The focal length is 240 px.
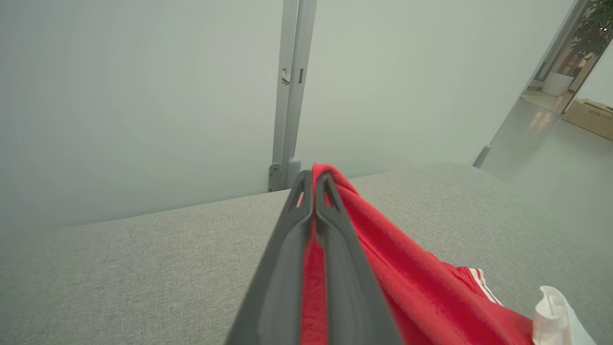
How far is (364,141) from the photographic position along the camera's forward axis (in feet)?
1.81

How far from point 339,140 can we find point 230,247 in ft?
1.10

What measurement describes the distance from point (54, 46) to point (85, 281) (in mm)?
269

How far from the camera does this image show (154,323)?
196 millimetres

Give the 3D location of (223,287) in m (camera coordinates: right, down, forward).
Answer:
(-0.079, 0.121, 0.230)

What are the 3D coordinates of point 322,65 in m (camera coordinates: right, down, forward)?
(0.030, -0.174, 0.409)

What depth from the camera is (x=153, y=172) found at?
39.1 centimetres

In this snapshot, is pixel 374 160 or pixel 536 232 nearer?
pixel 536 232

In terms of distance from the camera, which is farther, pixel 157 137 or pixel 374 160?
pixel 374 160

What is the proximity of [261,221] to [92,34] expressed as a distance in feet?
1.00

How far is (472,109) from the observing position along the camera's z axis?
2.102 ft

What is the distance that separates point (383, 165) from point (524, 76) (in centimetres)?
49.2

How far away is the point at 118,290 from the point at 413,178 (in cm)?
46.6

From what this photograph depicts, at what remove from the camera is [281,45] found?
14.25 inches

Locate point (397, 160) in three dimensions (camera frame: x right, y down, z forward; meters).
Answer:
(0.251, -0.013, 0.636)

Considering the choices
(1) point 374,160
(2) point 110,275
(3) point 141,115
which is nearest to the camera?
(2) point 110,275

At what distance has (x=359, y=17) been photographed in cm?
38.5

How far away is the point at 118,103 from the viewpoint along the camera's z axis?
0.32m

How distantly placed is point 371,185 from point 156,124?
36.0cm

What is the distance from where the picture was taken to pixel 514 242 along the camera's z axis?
339 mm

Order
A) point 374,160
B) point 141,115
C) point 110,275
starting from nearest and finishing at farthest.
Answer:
point 110,275, point 141,115, point 374,160

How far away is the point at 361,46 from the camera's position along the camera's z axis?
1.369 feet

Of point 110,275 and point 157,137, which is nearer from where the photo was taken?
point 110,275
